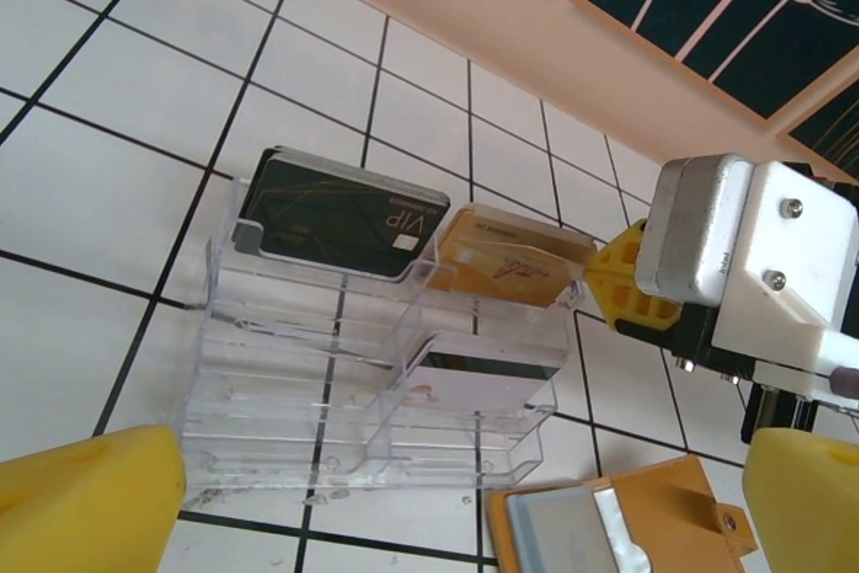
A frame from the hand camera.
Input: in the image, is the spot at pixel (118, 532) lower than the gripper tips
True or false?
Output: True
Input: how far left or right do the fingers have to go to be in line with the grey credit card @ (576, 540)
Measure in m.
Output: 0.07 m right
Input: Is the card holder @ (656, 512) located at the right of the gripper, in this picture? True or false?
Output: True
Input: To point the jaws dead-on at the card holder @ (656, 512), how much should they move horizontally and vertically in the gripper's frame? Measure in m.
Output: 0.12 m right / 0.24 m down
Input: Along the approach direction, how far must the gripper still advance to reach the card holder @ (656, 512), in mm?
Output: 180 mm
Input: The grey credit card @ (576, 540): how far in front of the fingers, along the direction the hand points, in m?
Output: 0.15 m
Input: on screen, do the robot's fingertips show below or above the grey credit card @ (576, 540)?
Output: Above
